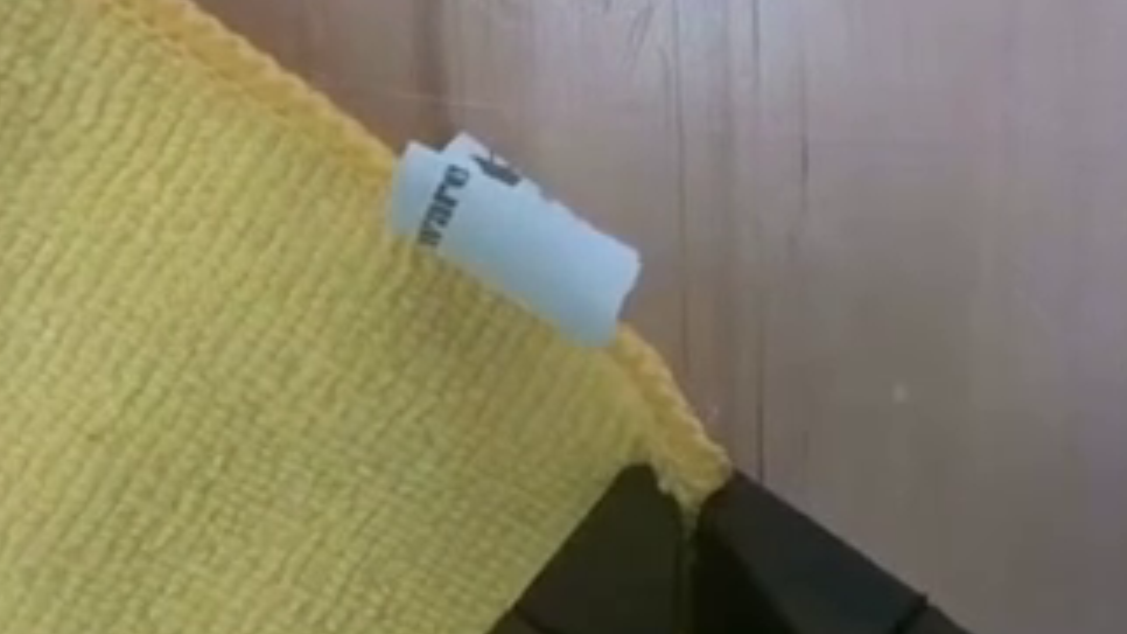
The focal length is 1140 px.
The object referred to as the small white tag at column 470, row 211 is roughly 0.023 metres long.
